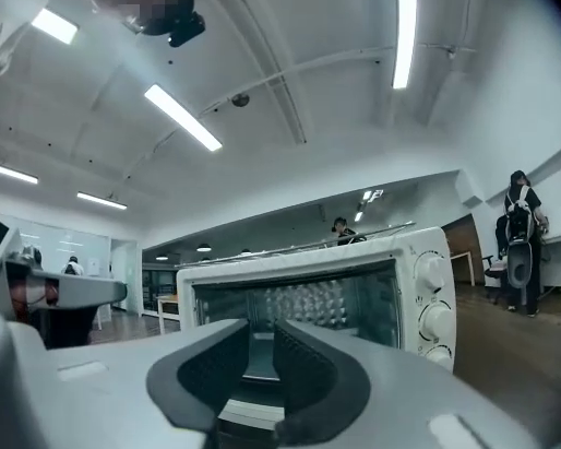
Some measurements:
[request] Report the depth difference of the spot at 190,247 with respect to the spot at 189,119. Roughly is fine.
[reply] 2.5 m
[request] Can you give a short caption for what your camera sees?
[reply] Robot gripper facing a countertop appliance indoors
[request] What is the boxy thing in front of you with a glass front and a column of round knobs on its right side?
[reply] It is a toaster oven.
[request] Which one is deeper in the image, the spot at 282,311 or the spot at 223,272?
[reply] The spot at 282,311
[request] Please report the distance between the lens and the oven @ 345,290. Roughly is fine.
[reply] 0.4 m
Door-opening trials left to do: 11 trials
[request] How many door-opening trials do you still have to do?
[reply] 11 trials
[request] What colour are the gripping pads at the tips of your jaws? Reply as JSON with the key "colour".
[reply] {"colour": "black"}
